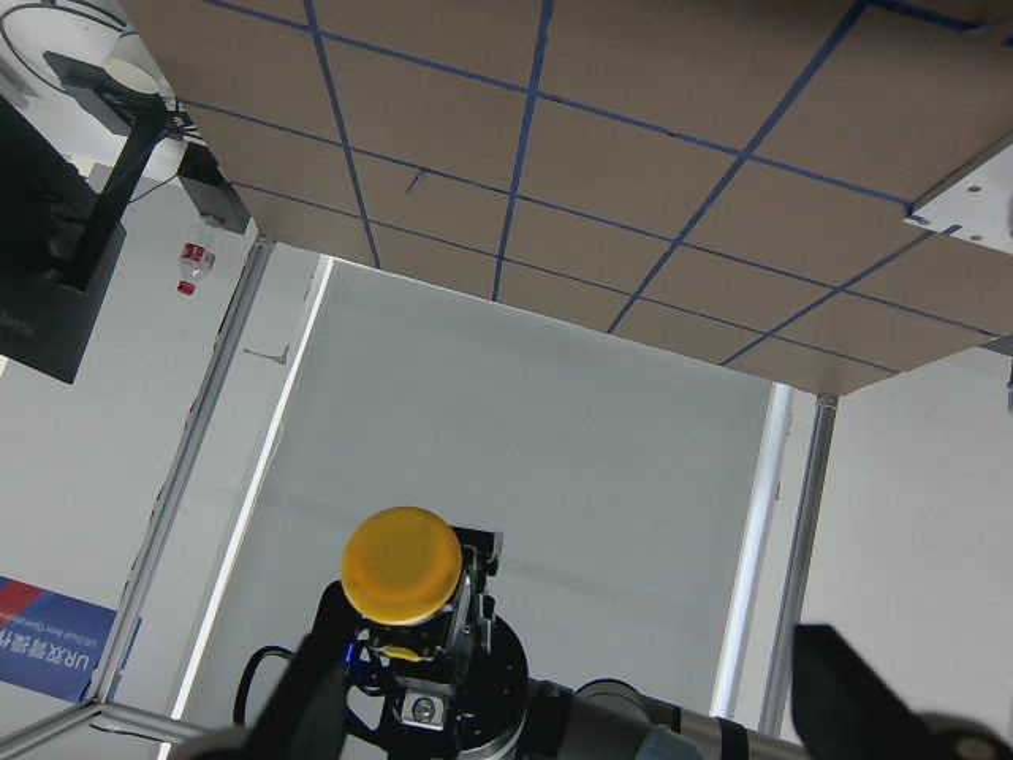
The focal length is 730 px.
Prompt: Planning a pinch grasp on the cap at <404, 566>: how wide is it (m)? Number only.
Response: 0.053

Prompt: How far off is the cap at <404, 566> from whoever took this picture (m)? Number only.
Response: 0.315

